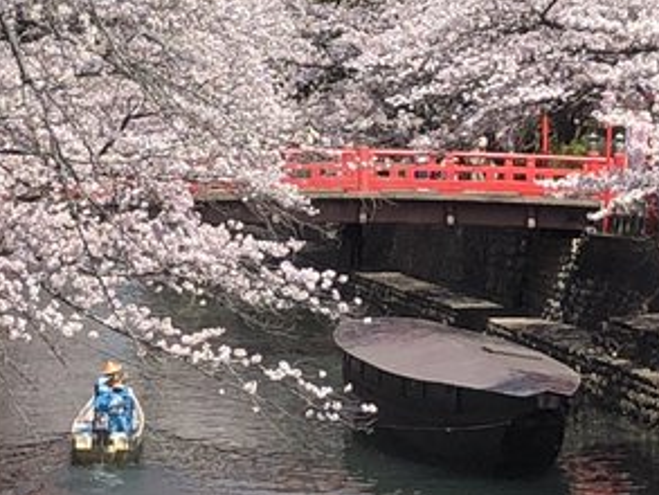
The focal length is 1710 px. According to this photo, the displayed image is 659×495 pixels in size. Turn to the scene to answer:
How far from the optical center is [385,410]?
24.9 m

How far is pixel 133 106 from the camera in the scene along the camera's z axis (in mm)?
17534

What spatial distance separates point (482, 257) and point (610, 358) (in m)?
13.1

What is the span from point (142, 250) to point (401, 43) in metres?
19.8

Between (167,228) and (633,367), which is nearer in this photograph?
(167,228)

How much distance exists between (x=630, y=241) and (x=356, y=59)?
1077cm

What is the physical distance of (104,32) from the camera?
6.96 m

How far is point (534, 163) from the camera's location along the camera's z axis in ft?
119

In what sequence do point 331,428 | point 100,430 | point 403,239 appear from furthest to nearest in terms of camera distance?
point 403,239
point 331,428
point 100,430

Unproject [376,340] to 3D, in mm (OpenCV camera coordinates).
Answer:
(725, 1448, 26725)

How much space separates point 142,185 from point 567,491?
777 centimetres

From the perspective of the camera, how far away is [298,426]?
85.9ft

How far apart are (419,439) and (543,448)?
205cm

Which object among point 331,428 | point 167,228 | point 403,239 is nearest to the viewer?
point 167,228

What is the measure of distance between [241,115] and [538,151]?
1768 cm

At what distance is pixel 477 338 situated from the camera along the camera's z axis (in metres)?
26.1

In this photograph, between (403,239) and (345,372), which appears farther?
(403,239)

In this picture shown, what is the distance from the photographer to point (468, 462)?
23.1 m

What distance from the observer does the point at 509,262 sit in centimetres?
3971

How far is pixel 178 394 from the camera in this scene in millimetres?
28737

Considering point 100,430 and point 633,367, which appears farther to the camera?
point 633,367

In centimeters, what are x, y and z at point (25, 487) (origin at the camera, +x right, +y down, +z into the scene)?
(-370, 293, 2066)

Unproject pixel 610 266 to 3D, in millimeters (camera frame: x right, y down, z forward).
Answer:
(5425, 368, 33807)
